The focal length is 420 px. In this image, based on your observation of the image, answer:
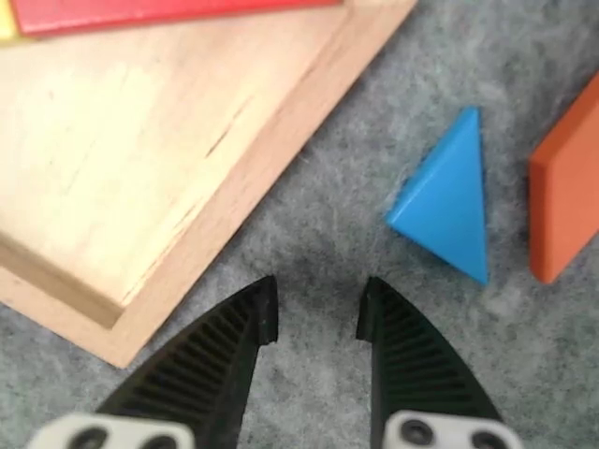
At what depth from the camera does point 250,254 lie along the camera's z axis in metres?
0.118

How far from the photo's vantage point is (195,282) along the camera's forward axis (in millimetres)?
119

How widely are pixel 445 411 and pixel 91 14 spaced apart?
10.5 centimetres

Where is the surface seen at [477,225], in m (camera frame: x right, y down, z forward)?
(0.043, 0.000, 0.108)

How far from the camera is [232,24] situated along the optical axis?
0.097 metres

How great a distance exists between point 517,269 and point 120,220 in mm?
111

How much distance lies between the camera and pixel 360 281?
0.122m

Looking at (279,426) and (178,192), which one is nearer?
(178,192)

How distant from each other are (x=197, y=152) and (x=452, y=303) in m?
0.084

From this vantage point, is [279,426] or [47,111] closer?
[47,111]

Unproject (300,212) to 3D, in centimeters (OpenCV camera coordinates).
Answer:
(-0.2, -0.3, 11.4)

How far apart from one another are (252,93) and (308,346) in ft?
0.245

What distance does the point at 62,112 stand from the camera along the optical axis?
0.101m

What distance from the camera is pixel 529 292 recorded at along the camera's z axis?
12.6cm

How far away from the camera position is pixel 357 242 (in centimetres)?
11.8

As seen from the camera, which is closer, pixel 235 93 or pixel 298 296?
pixel 235 93

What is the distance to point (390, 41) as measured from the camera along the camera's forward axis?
0.101 m

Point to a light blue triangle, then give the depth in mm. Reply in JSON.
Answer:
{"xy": [449, 200], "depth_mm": 106}
